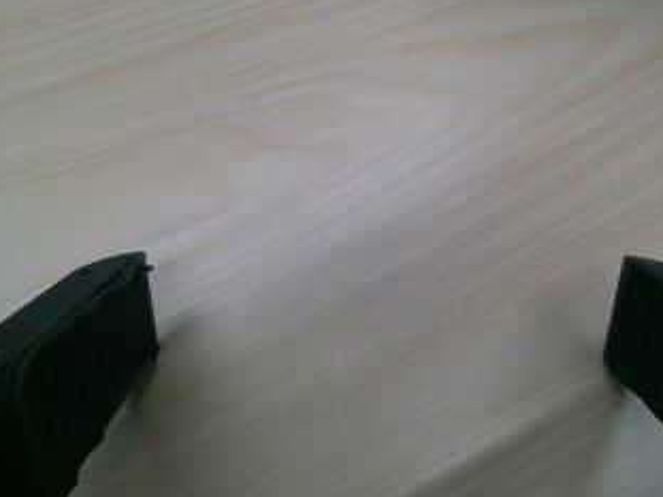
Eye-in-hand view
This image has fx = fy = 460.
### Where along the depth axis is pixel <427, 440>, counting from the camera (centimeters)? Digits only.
9

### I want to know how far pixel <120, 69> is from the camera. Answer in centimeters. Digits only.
13

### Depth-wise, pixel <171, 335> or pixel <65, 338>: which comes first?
pixel <65, 338>

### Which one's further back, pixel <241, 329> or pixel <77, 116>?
pixel <77, 116>

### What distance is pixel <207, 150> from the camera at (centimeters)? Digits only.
12

